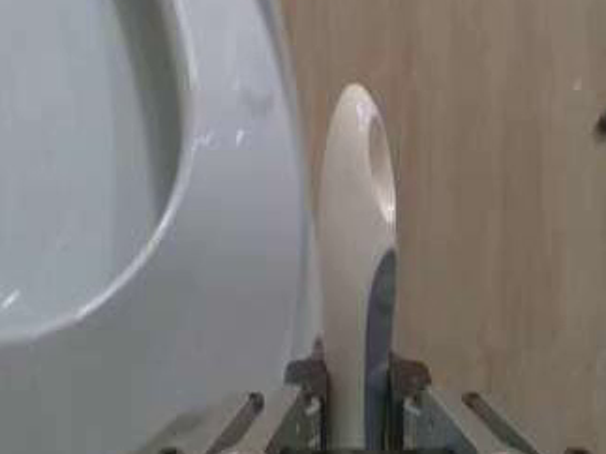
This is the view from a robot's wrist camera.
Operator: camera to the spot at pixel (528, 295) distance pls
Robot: 63.0 cm
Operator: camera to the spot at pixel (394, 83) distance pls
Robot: 78.0 cm
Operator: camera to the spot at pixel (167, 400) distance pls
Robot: 31.1 cm
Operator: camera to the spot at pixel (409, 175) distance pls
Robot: 75.1 cm
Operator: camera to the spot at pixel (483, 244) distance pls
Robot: 67.2 cm
